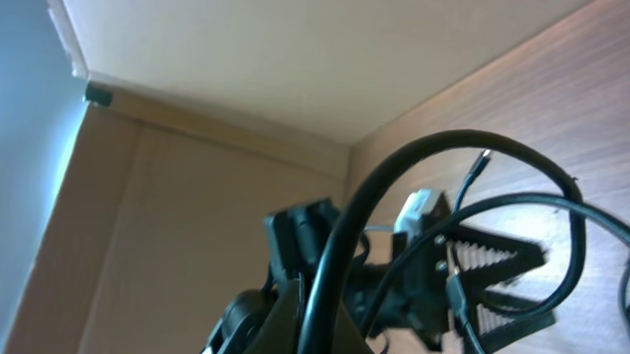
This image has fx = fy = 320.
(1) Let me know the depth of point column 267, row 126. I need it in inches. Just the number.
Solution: 38.1
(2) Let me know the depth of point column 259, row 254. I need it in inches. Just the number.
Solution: 35.7
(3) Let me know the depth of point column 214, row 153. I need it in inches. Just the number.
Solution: 35.8
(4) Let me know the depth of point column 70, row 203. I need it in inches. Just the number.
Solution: 30.1
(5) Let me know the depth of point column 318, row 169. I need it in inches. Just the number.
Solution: 40.1
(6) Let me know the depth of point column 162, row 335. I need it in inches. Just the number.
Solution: 31.0
